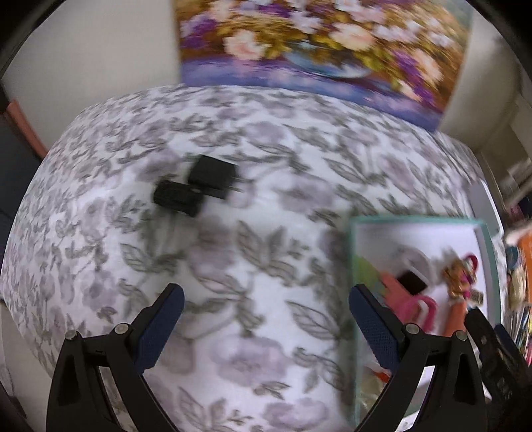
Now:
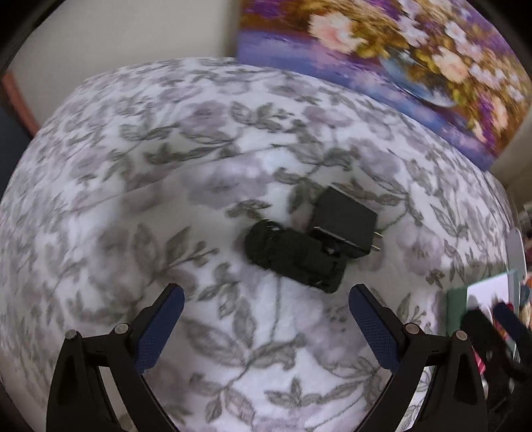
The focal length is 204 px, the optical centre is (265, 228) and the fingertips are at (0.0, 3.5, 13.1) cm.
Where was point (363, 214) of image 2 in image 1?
[223, 167]
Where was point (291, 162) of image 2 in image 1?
[193, 148]
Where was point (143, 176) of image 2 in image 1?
[116, 171]
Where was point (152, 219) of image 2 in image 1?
[116, 193]
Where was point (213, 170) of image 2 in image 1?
[148, 161]
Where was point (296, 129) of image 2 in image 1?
[207, 127]
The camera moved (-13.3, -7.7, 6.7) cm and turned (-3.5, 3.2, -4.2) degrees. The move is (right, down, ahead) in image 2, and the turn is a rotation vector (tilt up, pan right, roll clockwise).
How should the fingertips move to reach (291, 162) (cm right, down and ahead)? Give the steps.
Same point in image 1: (193, 148)
Lens distortion: too large to triangulate
Estimated depth ≈ 18.7 cm
Right of the camera ≈ 2.5 cm
Down from the camera ≈ -6.2 cm
Offset = (right, down, depth) - fingertips = (2.5, -6.2, 18.7) - (0.0, 3.5, 13.1) = (2.5, -9.7, 5.6) cm
Would the fingertips close on that exact spot? no
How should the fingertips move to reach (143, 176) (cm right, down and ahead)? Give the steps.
Same point in image 1: (116, 171)
Lens distortion: too large to triangulate
Estimated depth ≈ 17.8 cm
Right of the camera ≈ -12.5 cm
Down from the camera ≈ -5.3 cm
Offset = (right, down, depth) - fingertips = (-12.5, -5.3, 17.8) - (0.0, 3.5, 13.1) = (-12.5, -8.8, 4.7) cm
Would the fingertips close on that exact spot? no
